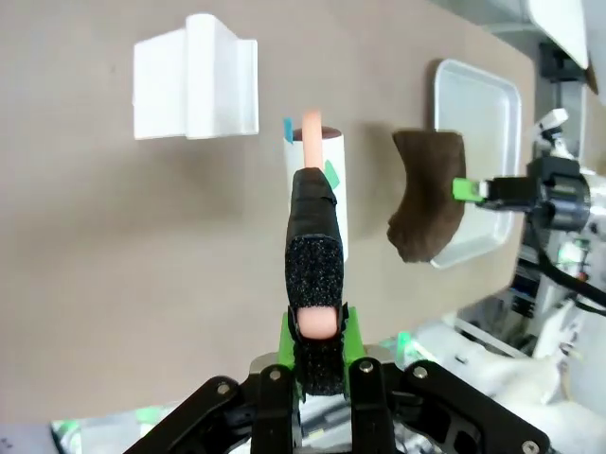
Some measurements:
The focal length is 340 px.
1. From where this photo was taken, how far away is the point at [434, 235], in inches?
14.7 in.
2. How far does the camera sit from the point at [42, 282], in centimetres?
29.7 cm.
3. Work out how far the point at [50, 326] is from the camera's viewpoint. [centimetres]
31.2 cm.
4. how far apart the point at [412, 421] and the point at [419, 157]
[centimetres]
32.7 cm.
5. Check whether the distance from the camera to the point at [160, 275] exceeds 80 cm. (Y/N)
N.
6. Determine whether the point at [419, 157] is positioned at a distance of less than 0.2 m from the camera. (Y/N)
N.
